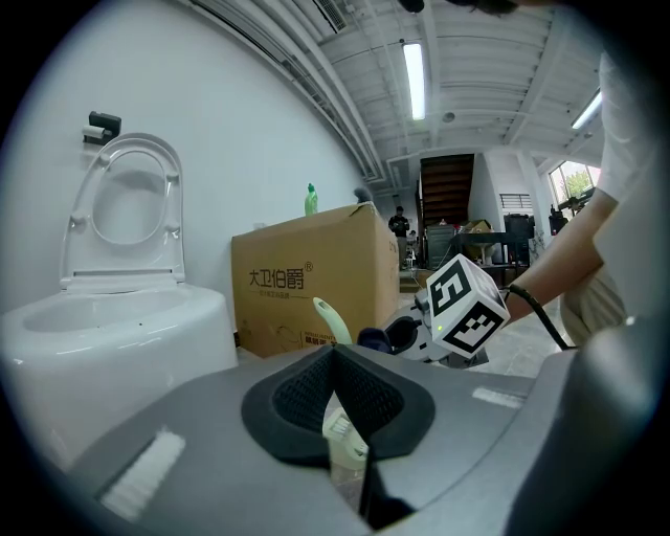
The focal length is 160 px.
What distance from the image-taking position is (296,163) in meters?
1.323

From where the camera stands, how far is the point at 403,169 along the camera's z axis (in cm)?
315.3

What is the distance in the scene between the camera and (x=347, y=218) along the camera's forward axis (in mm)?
478

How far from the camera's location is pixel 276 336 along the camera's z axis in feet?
2.093

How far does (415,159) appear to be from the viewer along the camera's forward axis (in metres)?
2.750

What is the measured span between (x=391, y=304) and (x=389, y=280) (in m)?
0.101

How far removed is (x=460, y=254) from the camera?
152mm

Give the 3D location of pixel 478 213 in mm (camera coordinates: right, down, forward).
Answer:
(3326, -1280, 2802)

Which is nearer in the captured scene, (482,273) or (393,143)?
(482,273)

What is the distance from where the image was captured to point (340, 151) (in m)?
2.257

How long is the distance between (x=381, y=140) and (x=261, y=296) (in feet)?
11.290

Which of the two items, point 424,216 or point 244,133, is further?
point 424,216

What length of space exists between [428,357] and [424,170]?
4.209m

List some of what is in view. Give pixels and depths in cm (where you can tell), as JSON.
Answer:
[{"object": "green bottle", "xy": [310, 199], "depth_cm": 70.5}, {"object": "green handle", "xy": [331, 318]}]

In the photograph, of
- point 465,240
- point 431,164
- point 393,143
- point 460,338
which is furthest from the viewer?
point 431,164

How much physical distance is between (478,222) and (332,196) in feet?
9.223

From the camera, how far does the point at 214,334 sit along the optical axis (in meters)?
0.114

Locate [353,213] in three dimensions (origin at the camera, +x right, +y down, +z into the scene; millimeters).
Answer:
(56, -170, 470)
